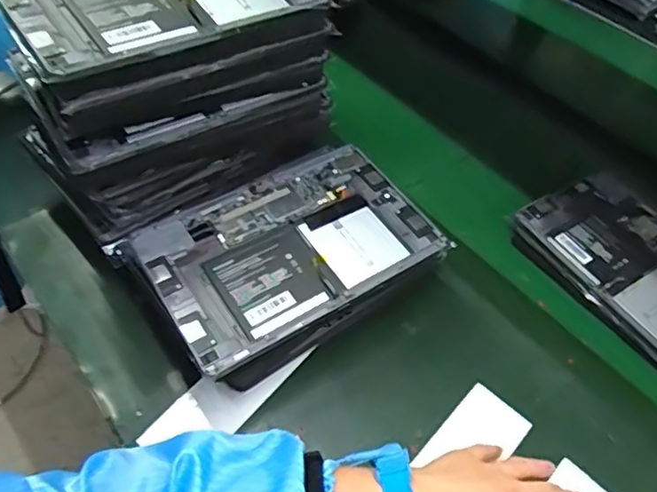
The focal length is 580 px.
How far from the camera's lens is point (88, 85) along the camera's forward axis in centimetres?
43.7

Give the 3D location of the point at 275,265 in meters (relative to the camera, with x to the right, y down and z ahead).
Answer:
(-0.047, 0.017, 0.527)

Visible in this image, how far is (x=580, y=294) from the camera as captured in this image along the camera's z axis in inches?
23.52

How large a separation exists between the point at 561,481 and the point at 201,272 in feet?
1.163

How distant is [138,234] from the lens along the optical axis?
54.4 centimetres

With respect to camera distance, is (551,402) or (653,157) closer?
(551,402)

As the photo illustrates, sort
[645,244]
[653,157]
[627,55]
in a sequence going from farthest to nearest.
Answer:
[653,157] → [627,55] → [645,244]

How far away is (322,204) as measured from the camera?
0.578 m

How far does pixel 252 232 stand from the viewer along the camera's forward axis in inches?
21.56

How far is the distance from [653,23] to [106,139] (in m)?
1.003

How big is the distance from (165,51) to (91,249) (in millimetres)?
262

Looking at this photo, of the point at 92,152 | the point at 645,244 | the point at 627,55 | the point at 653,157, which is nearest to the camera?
the point at 92,152

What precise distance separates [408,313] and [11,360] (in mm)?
1060

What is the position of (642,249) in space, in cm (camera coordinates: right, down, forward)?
(35.4, 0.4, 63.3)

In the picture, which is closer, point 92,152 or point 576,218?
point 92,152

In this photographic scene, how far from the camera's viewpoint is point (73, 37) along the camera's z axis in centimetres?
44.5

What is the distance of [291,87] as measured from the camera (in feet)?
1.871

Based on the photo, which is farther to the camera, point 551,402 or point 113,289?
point 113,289

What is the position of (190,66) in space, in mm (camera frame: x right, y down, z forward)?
(-114, -149, 476)

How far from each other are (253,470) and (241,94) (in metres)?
0.330

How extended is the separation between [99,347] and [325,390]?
8.62 inches

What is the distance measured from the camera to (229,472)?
392mm

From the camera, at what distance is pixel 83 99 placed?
1.458ft
